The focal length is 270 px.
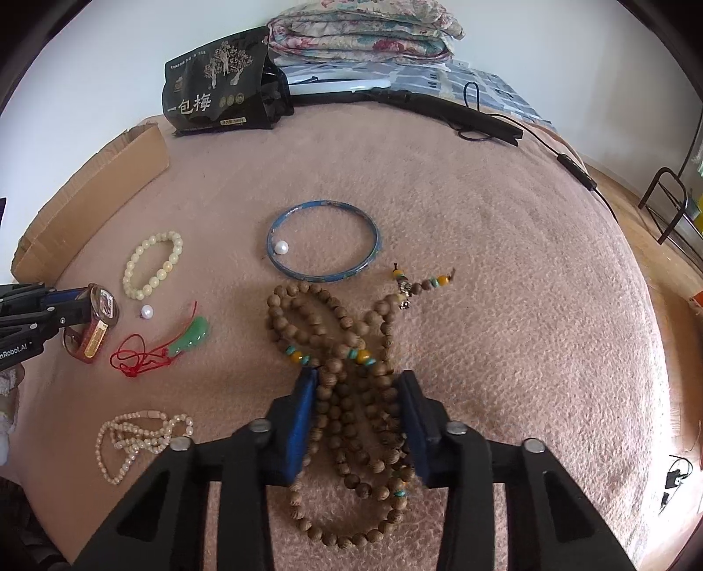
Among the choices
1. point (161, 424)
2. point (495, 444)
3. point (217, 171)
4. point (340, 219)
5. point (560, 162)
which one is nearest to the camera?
point (495, 444)

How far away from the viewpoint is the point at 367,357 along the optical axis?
0.116m

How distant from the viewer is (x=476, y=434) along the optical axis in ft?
0.227

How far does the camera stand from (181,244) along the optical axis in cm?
16.9

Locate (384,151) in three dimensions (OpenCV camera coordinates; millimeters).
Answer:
(30, -150, 231)

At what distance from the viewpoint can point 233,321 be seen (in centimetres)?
13.6

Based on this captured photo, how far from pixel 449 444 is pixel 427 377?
0.168 feet

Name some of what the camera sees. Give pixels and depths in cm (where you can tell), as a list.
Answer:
- wooden bead mala (347, 409): 11.0 cm
- blue bangle (323, 240)

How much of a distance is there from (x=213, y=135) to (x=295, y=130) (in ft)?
0.444

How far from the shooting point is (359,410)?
111 millimetres

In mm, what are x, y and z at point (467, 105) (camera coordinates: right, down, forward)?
(190, -335, 330)

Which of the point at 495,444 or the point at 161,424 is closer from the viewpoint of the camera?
the point at 495,444

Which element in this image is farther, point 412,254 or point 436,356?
point 412,254

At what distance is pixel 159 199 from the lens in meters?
0.212

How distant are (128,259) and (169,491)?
0.689ft

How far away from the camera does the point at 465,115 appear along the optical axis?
26.7cm

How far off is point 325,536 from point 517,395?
0.111 meters

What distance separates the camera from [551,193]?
8.01 inches
